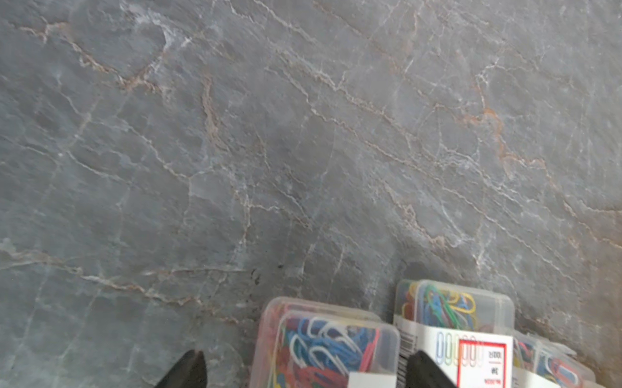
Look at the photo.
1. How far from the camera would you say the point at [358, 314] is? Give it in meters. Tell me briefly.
Somewhere near 0.145 m.
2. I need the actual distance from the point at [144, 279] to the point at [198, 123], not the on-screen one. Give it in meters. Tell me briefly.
About 0.058 m.
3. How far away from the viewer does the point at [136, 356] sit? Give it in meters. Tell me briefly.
The point at [136, 356] sits about 0.113 m away.
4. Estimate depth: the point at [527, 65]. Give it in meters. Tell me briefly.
Maybe 0.210 m.
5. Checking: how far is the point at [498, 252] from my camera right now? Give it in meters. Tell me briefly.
Approximately 0.184 m.
